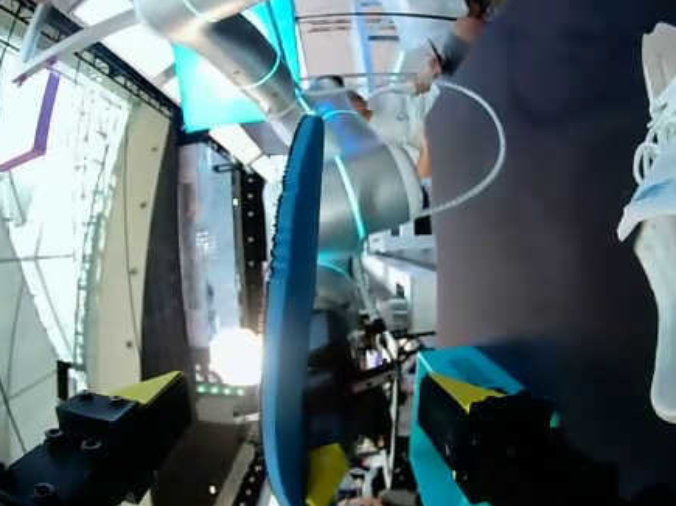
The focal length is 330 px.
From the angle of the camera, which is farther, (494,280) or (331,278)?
(494,280)

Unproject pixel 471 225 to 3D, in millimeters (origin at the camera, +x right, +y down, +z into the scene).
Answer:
(309, -62, 713)

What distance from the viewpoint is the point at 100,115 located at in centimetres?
394.4

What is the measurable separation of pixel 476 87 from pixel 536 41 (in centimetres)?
24.6

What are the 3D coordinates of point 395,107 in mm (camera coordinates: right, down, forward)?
(274, -661, 1389)

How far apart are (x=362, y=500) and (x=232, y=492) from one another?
4569mm

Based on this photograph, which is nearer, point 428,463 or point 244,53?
point 244,53

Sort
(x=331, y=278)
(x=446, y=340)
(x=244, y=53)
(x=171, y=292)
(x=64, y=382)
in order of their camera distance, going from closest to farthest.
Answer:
(x=331, y=278) < (x=244, y=53) < (x=446, y=340) < (x=64, y=382) < (x=171, y=292)

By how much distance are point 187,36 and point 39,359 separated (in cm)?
519.6

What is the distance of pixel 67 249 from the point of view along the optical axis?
375.6cm

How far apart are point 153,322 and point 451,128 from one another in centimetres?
615.7

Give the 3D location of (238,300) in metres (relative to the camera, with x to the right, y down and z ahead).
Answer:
(-2.006, 0.967, 6.415)

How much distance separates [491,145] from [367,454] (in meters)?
2.623

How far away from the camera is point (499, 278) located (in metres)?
0.584

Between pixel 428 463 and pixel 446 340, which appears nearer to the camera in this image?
pixel 428 463

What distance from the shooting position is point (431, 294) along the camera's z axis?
256.7 cm

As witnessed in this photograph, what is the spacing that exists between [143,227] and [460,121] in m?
5.906

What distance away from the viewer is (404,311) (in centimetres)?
264.5

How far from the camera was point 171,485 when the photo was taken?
475.1 centimetres

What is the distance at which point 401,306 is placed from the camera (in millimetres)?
2690

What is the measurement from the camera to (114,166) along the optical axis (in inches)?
177.68

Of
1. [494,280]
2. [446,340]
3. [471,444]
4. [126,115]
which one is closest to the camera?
[471,444]

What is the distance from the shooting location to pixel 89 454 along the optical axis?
4.5 centimetres
